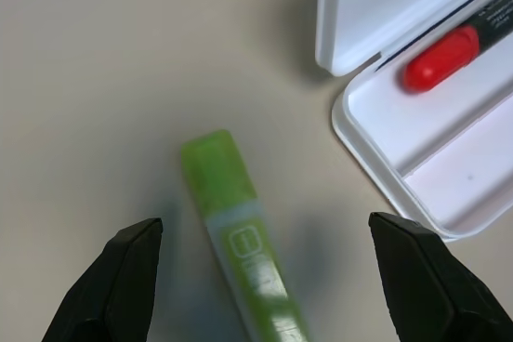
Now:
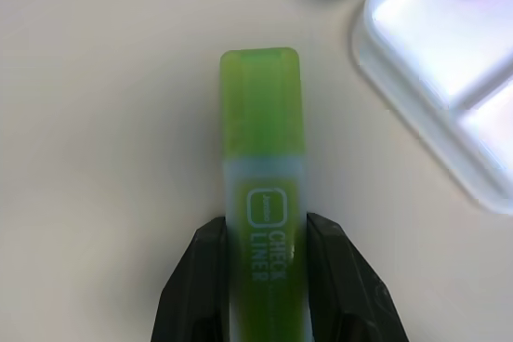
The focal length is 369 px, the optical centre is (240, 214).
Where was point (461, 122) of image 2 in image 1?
[403, 178]
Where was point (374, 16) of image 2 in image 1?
[349, 103]
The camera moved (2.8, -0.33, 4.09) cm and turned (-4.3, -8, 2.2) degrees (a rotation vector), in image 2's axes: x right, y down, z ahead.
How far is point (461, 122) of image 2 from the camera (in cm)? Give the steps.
Match in image 1: (403, 178)
Lens distortion: small
Without the rotation = (403, 178) rotated by (4.3, 8, -2.2) degrees = (469, 138)
Disparity in y = 138 - 122 = 16 px
Pixels from centre = 138 - 214 = -76 px
Depth = (focal length × move down - pixels from centre × move ahead) / disparity = (369 × (-0.33) - (-76) × 4.09) / 16 = (-121.77 - (-310.84)) / 16 = 189.07 / 16 = 11.8 cm
